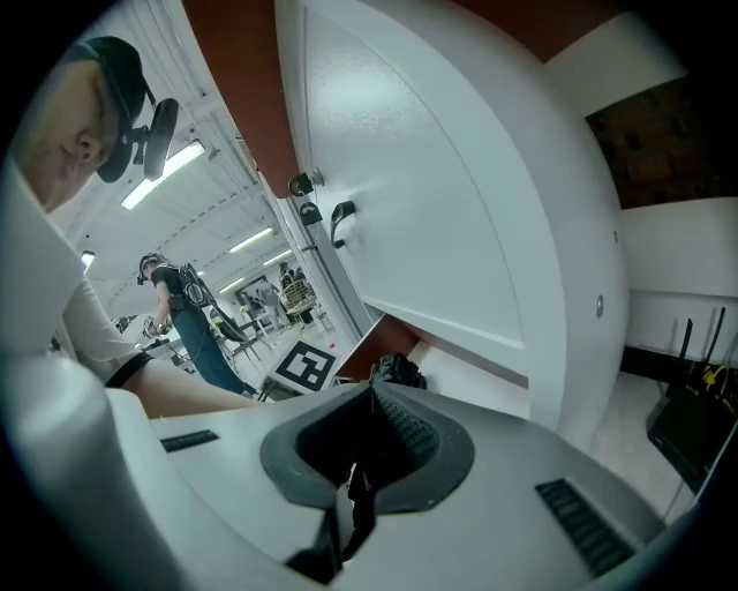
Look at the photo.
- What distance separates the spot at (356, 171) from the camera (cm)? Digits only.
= 8.5
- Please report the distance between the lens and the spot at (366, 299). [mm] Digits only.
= 285
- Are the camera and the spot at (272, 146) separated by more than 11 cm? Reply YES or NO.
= YES
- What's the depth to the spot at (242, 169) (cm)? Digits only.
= 208.6
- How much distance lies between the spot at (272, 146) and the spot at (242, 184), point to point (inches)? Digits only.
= 138.7
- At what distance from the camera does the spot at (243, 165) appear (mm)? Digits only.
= 2034
